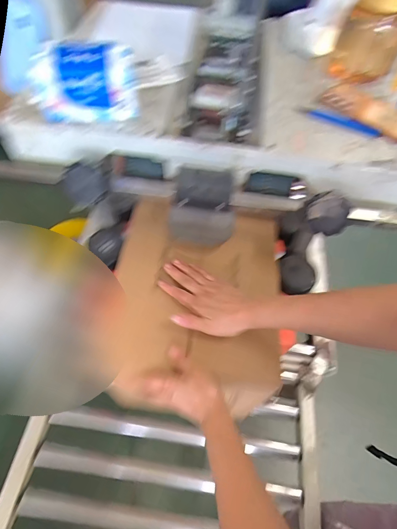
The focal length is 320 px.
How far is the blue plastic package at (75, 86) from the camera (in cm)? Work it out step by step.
Endpoints: (27, 81), (136, 81)
Actual size: about 17.1 cm
Size in pixels = 136 - 27 = 109 px
Depth = focal length * actual size / size in pixels = 320 * 17.1 / 109 = 50.2 cm
